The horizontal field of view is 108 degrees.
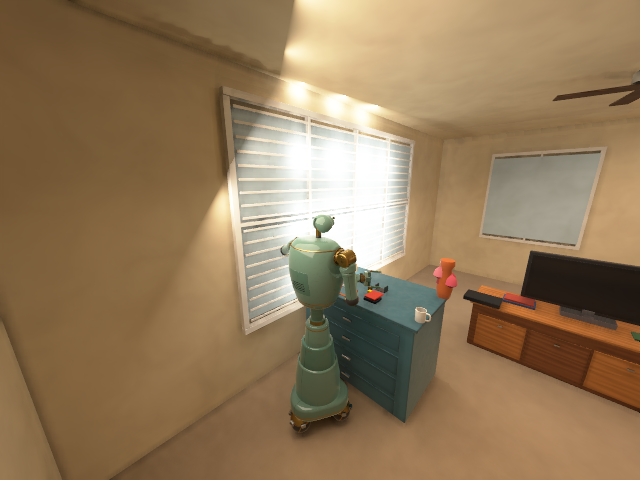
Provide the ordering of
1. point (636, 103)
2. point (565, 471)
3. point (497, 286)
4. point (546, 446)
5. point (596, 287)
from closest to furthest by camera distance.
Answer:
point (565, 471)
point (546, 446)
point (596, 287)
point (636, 103)
point (497, 286)

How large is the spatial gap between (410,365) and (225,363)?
1509 mm

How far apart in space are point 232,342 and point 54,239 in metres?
1.35

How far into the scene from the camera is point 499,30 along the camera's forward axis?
4.313 feet

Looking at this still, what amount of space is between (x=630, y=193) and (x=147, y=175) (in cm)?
574.0

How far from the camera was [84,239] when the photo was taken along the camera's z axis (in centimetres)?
125.4

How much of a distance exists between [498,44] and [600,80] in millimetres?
1383

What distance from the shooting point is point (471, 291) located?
2.76m

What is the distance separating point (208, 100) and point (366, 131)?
5.861 feet

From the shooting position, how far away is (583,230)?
3.63m

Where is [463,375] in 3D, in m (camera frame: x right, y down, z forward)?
(1.428, 1.349, 2.322)

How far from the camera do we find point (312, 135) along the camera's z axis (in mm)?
2186

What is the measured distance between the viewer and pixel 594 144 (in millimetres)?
3434

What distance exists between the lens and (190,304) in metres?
1.71

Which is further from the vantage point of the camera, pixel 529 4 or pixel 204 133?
pixel 204 133

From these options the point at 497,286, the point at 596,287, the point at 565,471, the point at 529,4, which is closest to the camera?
the point at 529,4

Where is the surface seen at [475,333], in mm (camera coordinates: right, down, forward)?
(1792, 1077, 2688)

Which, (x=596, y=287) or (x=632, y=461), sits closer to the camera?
(x=632, y=461)

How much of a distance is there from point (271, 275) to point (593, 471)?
2.64 meters

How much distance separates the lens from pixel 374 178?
3113mm

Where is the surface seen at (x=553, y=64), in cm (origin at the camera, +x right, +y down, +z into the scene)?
(170.4, -128.1, 170.2)

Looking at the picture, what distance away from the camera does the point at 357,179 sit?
2.80 meters

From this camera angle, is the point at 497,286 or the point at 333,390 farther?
the point at 497,286
